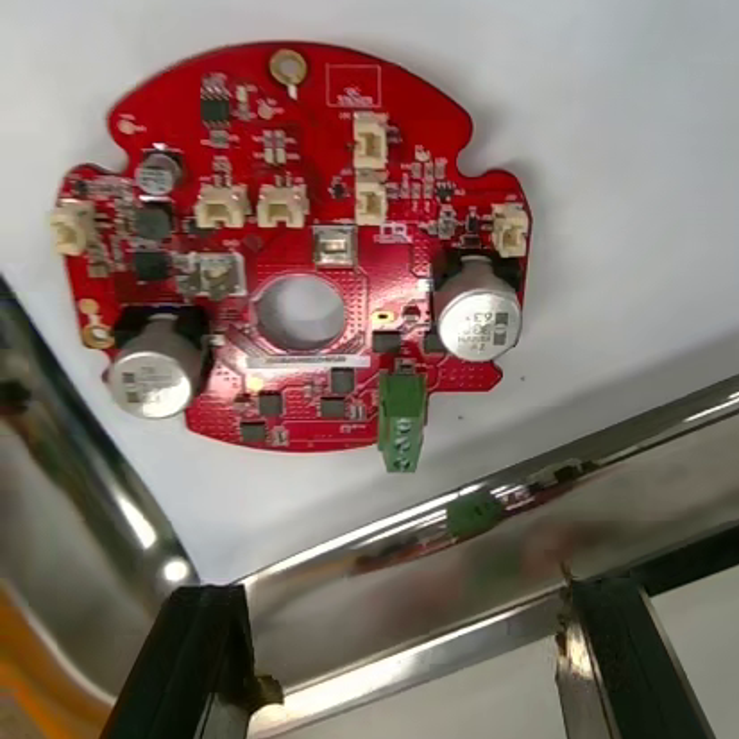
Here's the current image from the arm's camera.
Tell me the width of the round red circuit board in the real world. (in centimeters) 9.0
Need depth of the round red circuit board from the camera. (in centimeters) 13.7
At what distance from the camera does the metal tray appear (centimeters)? 16.1
